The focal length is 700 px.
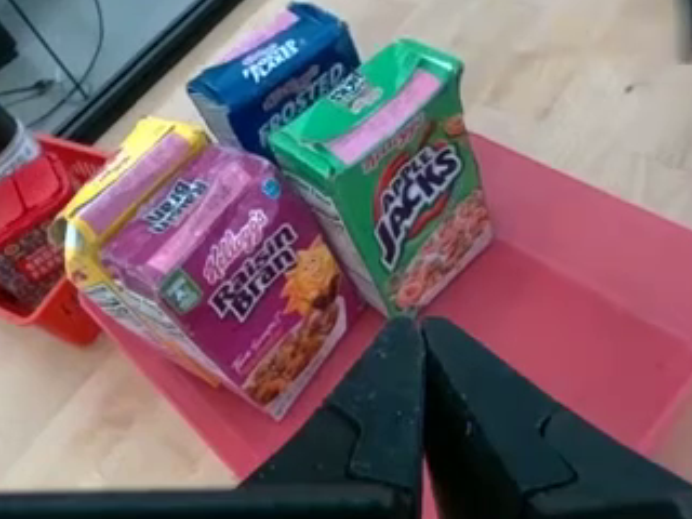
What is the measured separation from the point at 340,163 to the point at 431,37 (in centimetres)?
25.7

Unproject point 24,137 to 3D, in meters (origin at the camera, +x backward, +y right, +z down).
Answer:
(-0.408, -0.189, -0.072)

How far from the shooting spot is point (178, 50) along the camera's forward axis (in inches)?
22.00

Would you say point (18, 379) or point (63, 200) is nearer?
point (63, 200)

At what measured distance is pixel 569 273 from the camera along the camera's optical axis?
34.8 cm

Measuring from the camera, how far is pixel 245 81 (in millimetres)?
325

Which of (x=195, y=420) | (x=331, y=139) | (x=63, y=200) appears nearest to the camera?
(x=331, y=139)

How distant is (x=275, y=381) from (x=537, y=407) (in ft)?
0.876

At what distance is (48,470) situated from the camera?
0.376 m

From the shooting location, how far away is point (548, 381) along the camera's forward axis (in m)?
0.324

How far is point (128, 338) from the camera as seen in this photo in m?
0.349

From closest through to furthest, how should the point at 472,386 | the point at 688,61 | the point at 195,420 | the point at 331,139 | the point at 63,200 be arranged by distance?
the point at 472,386
the point at 331,139
the point at 195,420
the point at 63,200
the point at 688,61

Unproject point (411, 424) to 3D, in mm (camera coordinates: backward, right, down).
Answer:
(-72, 7, 17)

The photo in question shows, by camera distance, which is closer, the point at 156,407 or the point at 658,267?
the point at 658,267

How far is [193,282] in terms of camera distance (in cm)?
26.9

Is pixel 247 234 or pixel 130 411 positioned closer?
pixel 247 234

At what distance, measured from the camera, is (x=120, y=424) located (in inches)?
14.98

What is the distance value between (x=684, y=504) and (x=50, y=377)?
0.425m

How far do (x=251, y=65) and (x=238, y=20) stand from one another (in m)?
0.268

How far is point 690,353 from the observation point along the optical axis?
0.312 metres

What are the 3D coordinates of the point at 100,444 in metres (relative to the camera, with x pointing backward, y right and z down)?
(-0.377, -0.130, 0.098)

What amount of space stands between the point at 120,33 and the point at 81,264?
88.34 inches

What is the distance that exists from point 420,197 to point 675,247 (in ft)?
0.350
